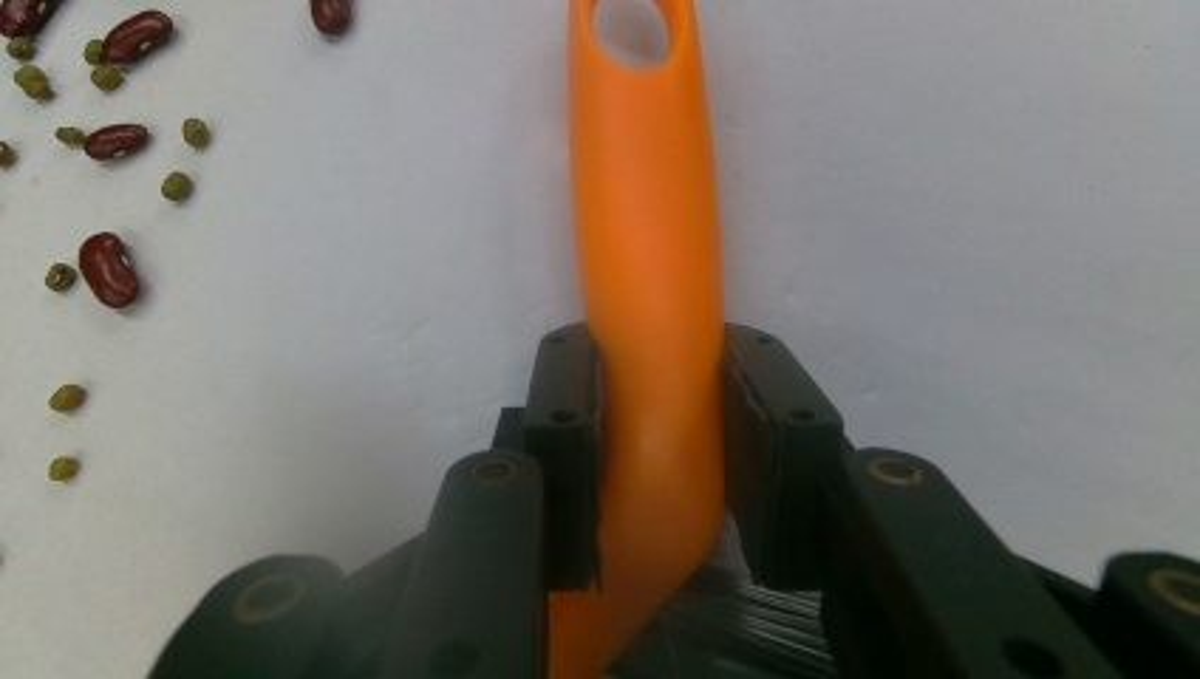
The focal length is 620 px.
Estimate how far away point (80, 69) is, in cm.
13.1
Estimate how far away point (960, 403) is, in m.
0.108
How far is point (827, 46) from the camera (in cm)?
12.6
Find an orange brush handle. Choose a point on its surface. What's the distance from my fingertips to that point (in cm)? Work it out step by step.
Where the fingertips would meet: pixel (647, 374), depth ≈ 11.2 cm
Orange brush handle: pixel (646, 233), depth ≈ 8.4 cm
Ahead = object depth - fingertip depth = 8.4 - 11.2 = -2.8 cm
Right of the fingertips ≈ -0.2 cm
Down from the fingertips ≈ -2.1 cm
Distance = sqrt(ahead^2 + right^2 + down^2) = sqrt((-2.8)^2 + (-0.2)^2 + (-2.1)^2) = 3.5 cm
